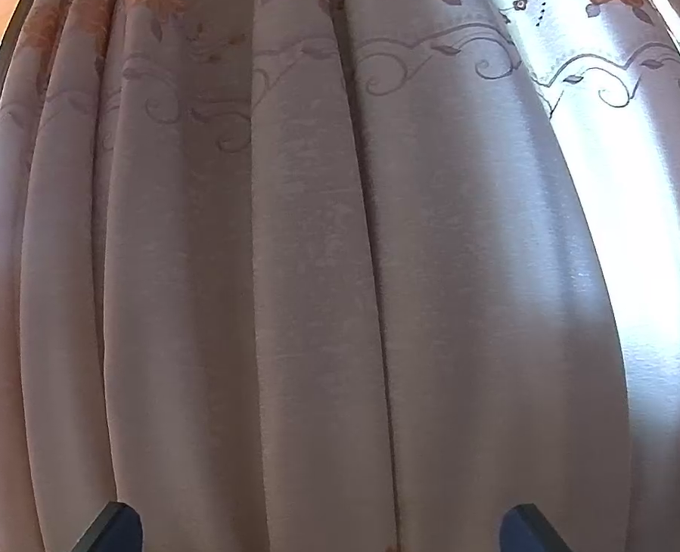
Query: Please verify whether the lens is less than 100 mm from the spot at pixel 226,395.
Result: no
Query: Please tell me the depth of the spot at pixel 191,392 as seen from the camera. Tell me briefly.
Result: I'd say 311 mm.
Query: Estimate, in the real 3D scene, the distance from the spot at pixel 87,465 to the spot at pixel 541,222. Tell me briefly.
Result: I'd say 393 mm.
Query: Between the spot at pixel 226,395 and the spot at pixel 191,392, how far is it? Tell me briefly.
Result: Estimated: 25 mm.
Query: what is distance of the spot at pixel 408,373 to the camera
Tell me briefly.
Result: About 324 mm from the camera.
